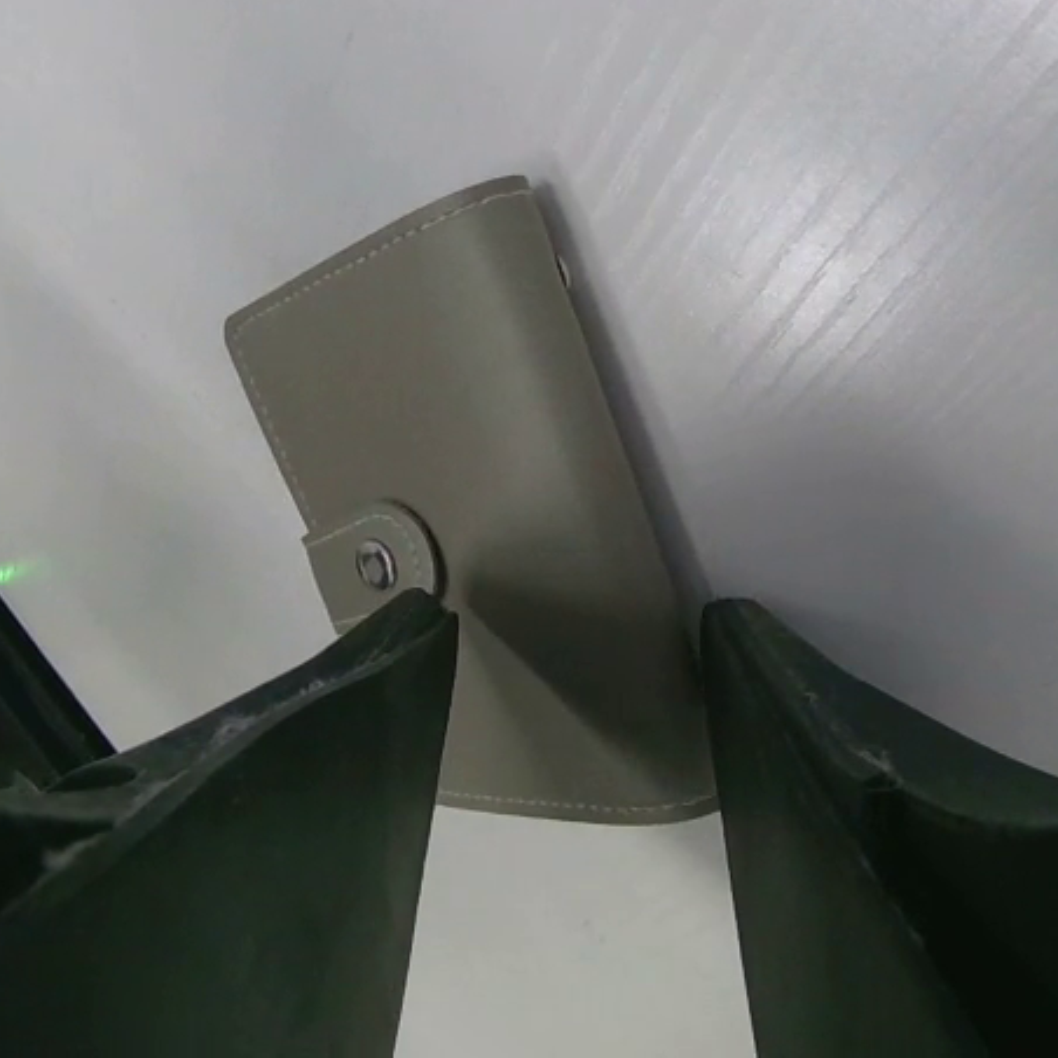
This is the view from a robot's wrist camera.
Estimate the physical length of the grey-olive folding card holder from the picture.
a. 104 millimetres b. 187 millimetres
a. 104 millimetres
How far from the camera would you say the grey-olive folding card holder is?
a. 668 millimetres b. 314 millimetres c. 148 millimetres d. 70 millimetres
c. 148 millimetres
